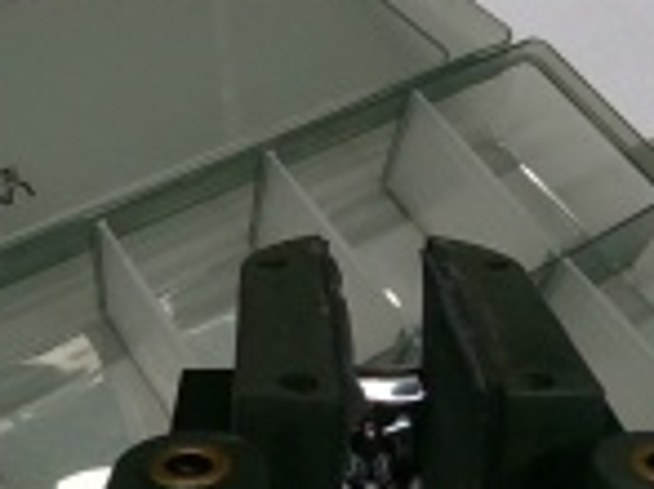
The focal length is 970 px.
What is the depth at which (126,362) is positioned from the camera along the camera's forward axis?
257 mm

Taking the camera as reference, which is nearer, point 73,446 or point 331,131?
point 73,446

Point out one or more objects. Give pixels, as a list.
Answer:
- open smoky-grey plastic box (304, 193)
- smoky plastic compartment box (349, 268)

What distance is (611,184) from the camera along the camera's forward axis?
0.951ft

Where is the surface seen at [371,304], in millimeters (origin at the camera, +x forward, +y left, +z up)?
(263, -12, -17)

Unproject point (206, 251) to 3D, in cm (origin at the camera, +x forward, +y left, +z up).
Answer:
(27.4, 3.4, -0.2)

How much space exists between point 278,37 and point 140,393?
0.14 m

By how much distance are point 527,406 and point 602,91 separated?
0.29 metres

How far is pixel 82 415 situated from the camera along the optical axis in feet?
0.81

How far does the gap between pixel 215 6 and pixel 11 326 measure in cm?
14.0

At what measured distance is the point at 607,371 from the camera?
0.25 m

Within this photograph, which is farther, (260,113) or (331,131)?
(260,113)

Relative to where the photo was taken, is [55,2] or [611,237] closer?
[611,237]

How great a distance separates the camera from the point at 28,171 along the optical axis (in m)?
0.28

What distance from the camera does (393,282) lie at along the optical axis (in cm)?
28.5

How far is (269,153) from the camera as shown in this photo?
0.25 meters

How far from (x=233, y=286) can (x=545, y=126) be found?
0.11m

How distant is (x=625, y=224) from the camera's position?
25.8 centimetres
